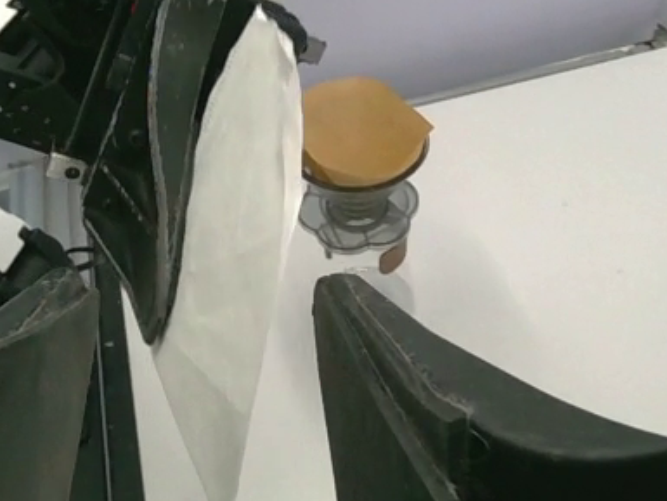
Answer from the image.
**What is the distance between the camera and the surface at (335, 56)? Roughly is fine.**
89 cm

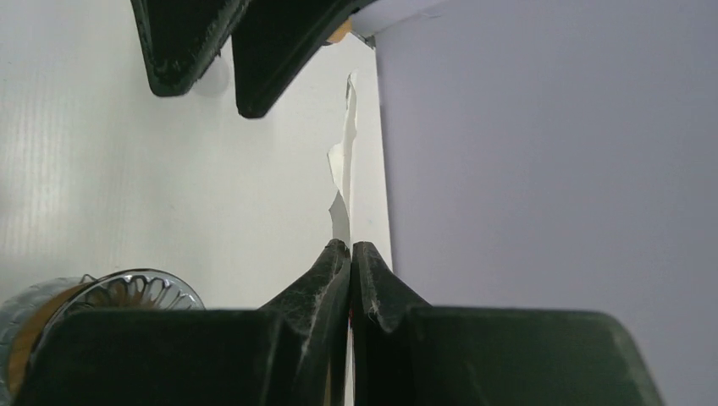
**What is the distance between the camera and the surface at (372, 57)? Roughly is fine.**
92 cm

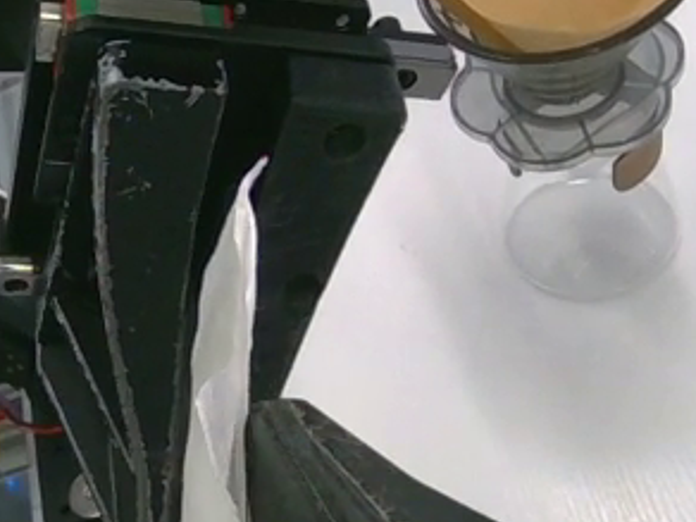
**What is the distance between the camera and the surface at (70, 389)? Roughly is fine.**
23 cm

